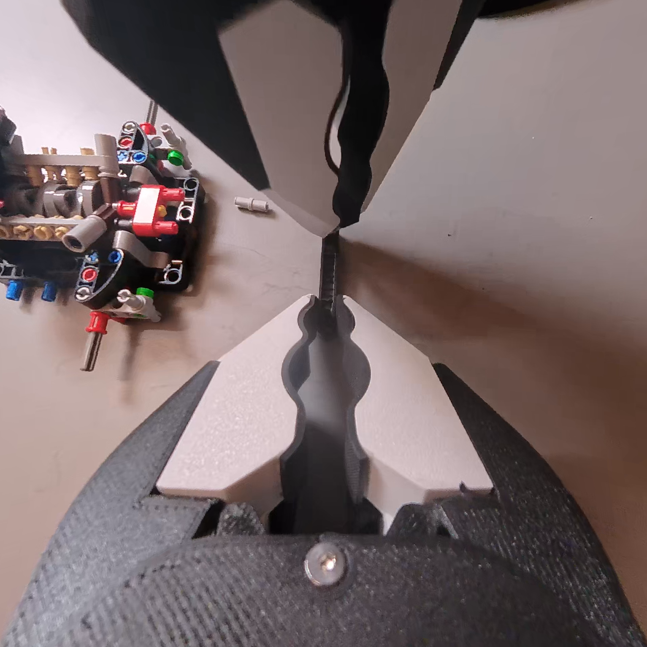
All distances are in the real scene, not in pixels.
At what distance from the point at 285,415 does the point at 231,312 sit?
8.7cm

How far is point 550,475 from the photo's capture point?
66 millimetres

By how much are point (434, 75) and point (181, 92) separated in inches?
2.91

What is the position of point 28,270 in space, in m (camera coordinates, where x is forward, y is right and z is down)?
(0.151, -0.129, -0.023)

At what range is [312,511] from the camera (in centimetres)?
12.9

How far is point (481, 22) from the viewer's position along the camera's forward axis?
21.2cm

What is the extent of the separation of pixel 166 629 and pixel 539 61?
29.0 centimetres

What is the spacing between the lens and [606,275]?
160mm

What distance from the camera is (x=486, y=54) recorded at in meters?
0.204

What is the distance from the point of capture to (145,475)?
0.066m

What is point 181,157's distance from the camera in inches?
6.36

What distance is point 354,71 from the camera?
0.325ft

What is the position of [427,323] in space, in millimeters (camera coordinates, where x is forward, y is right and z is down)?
(153, 47, 0)

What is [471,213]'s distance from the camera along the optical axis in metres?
0.171

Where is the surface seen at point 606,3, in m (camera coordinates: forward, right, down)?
(0.217, 0.178, -0.201)

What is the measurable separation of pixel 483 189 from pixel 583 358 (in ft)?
0.309

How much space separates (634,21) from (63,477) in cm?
39.2

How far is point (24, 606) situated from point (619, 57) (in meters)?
0.332
